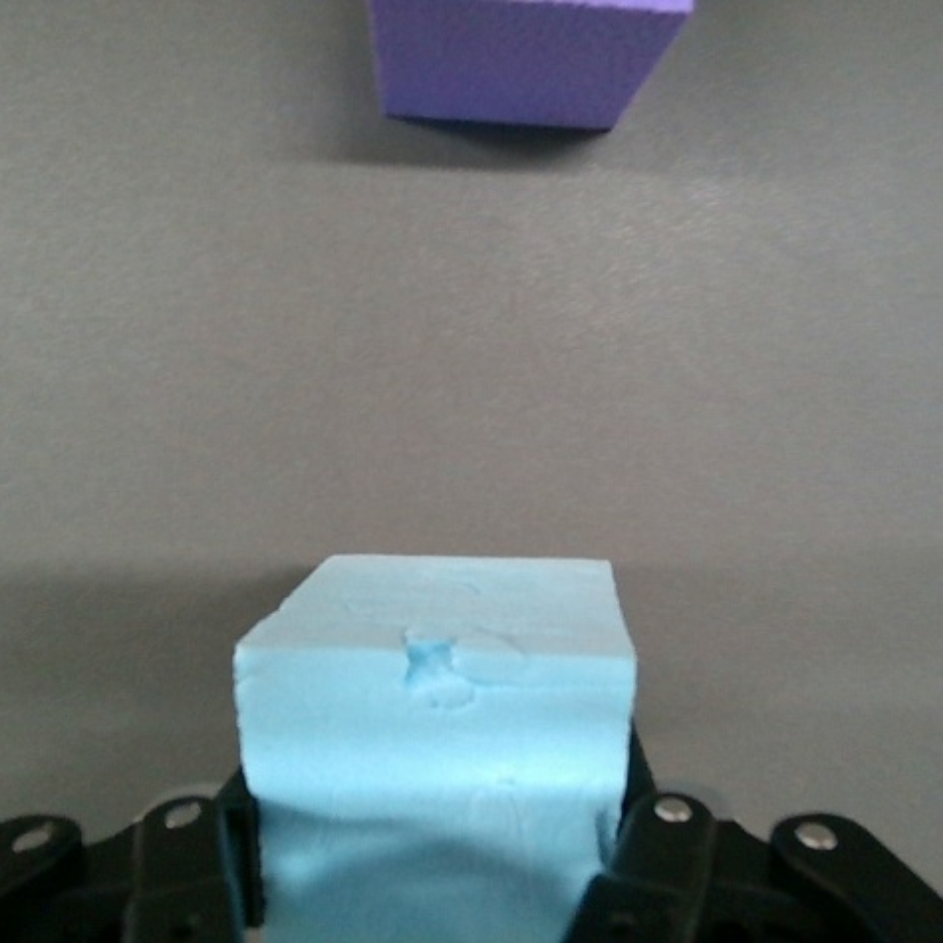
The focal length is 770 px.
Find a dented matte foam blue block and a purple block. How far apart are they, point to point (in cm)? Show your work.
Dented matte foam blue block: pixel (433, 705), depth ≈ 11.1 cm
Purple block: pixel (477, 60), depth ≈ 16.8 cm
Offset in the image plane ≈ 12.5 cm
Depth offset = 16.8 - 11.1 = 5.7 cm
Distance = √(offset in the image plane² + depth offset²) = √(12.5² + 5.7²) = 13.7 cm
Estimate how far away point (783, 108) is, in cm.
21.0
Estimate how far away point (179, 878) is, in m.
0.10
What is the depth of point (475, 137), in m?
0.20
